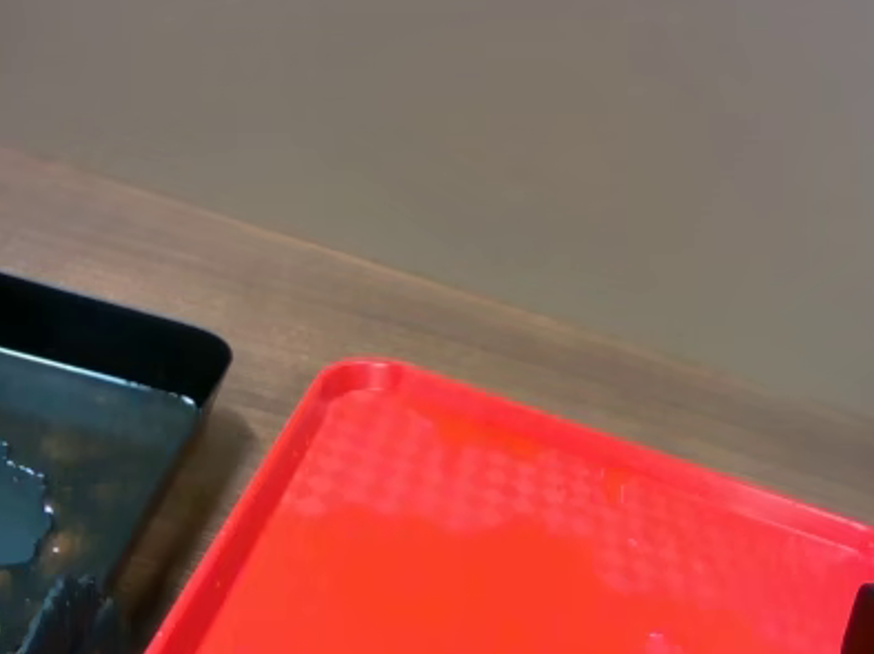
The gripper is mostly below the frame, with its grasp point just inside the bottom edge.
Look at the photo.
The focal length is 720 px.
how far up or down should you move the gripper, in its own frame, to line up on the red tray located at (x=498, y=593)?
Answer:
down: 17.0 centimeters
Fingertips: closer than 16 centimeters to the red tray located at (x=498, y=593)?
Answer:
no
